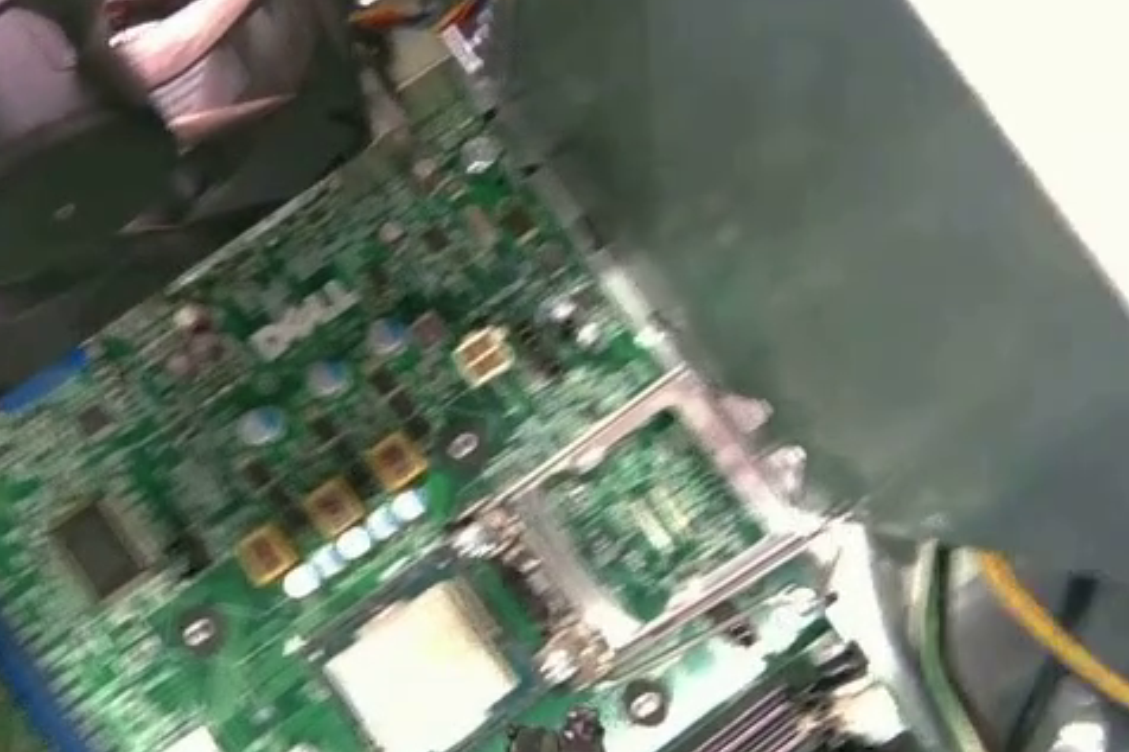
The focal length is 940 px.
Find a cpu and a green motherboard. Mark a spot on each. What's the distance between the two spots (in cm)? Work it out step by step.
Cpu: at (421, 672), depth: about 21.6 cm
Green motherboard: at (126, 499), depth: about 21.9 cm
Offset across the image: about 8.0 cm
Depth offset = 21.9 - 21.6 = 0.3 cm
Straight-line distance = sqrt(offset across the image^2 + depth offset^2) = sqrt(8.0^2 + 0.3^2) = 8.0 cm
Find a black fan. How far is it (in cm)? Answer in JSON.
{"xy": [103, 74], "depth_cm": 11.6}
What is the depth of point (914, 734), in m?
0.229
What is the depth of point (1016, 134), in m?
0.088
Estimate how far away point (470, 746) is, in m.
0.217
